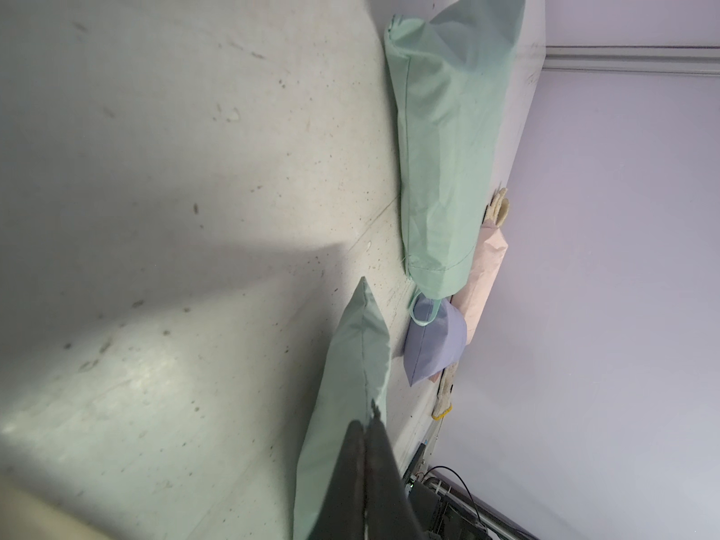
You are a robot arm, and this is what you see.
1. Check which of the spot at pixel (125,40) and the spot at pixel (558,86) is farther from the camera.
the spot at pixel (558,86)
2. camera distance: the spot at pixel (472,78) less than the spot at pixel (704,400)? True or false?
true
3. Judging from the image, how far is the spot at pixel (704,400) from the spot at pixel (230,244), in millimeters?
849 mm
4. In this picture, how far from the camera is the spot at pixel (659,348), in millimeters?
567 mm
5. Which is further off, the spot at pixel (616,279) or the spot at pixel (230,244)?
the spot at pixel (616,279)
